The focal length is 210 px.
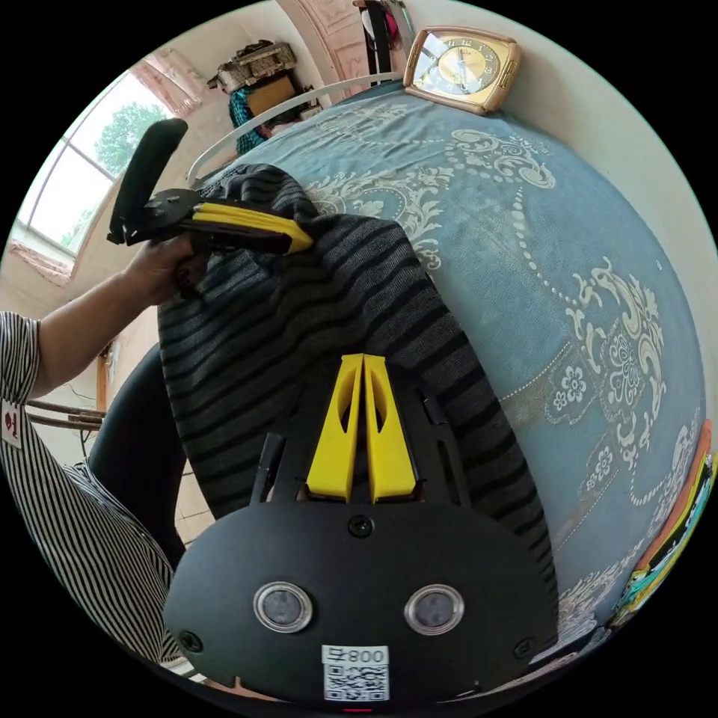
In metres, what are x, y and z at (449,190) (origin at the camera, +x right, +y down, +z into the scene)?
(0.133, -0.256, 0.225)

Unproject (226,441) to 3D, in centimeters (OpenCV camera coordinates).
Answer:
(-14.8, 8.5, 20.5)

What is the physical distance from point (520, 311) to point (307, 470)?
0.793ft

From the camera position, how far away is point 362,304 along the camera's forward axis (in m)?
0.188

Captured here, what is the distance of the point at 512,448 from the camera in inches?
5.08

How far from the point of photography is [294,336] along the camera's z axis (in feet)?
0.674

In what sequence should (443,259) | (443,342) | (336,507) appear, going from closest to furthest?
1. (336,507)
2. (443,342)
3. (443,259)

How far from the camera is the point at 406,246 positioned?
0.177m

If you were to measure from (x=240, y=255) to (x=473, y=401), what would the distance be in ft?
1.084

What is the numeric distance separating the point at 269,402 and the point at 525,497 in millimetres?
254

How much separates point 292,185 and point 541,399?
43.3cm

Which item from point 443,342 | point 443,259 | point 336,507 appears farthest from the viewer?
point 443,259

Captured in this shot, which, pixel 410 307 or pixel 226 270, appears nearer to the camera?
pixel 410 307

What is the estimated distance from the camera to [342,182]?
271mm

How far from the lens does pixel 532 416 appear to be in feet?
0.528

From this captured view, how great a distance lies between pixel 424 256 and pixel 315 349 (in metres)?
0.162

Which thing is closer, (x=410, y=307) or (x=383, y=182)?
(x=410, y=307)

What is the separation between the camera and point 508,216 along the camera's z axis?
19.8 cm

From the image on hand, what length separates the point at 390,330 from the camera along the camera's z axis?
169 millimetres

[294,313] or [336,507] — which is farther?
[294,313]

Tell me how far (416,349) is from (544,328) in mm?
159

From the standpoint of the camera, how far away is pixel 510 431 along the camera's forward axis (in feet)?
0.431

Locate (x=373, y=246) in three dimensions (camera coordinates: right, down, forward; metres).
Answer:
(0.016, -0.117, 0.187)
